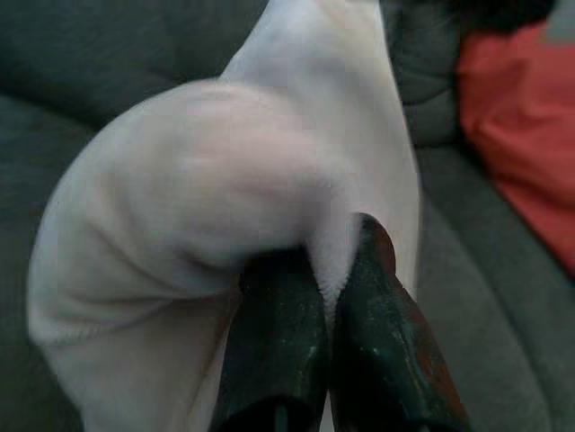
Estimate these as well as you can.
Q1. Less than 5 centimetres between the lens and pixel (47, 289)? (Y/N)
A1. N

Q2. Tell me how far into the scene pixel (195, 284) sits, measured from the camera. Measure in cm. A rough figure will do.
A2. 8 centimetres

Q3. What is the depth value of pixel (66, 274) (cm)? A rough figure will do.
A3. 8 centimetres

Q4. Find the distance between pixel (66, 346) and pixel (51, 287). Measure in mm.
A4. 20 millimetres

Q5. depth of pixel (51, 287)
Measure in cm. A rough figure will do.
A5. 9 centimetres

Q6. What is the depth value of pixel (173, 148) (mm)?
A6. 68 millimetres

